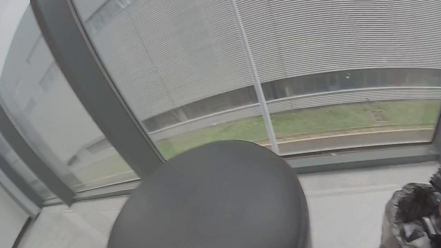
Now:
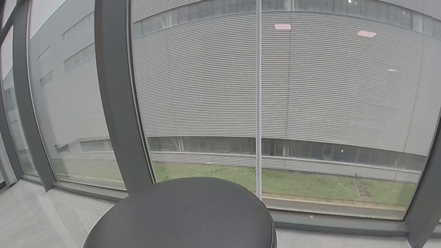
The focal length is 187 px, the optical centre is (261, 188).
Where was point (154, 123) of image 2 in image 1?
[146, 104]
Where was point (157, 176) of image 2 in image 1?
[165, 154]
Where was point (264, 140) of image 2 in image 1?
[264, 85]
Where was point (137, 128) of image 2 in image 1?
[128, 116]
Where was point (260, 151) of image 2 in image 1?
[263, 98]
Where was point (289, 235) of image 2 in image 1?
[314, 178]
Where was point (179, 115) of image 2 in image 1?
[165, 85]
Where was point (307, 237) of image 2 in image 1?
[334, 177]
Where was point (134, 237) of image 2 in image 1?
[147, 238]
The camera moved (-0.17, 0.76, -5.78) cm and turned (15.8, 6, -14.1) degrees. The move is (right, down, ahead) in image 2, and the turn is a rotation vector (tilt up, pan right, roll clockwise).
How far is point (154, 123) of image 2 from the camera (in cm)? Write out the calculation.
Same point in image 1: (146, 104)
Lens distortion: too large to triangulate
Depth ≈ 82.1 cm
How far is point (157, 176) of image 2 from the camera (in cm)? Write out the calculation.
Same point in image 1: (165, 154)
Lens distortion: too large to triangulate
Depth ≈ 98.2 cm
